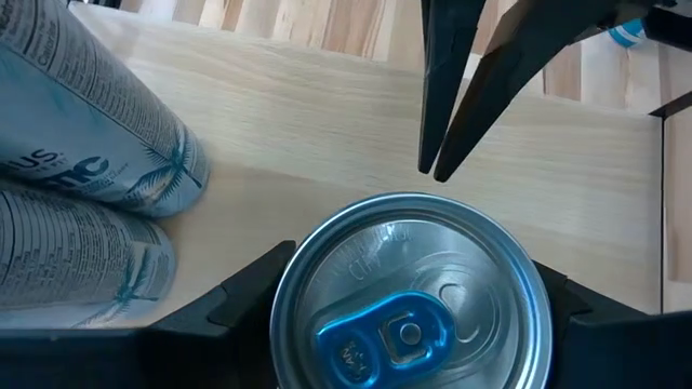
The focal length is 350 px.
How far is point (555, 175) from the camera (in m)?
0.22
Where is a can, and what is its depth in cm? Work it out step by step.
Location: (412, 307)
Edges: (277, 291), (545, 290)
Apparent size = √((545 − 277)² + (291 − 290)²) = 268 px
Actual size ≈ 5.2 cm
Depth = focal length × actual size ÷ apparent size = 350 × 5.2 ÷ 268 = 6.8 cm
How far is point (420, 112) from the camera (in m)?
0.23
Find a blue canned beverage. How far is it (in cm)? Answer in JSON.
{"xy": [97, 142], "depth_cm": 11.8}
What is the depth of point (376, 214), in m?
0.07
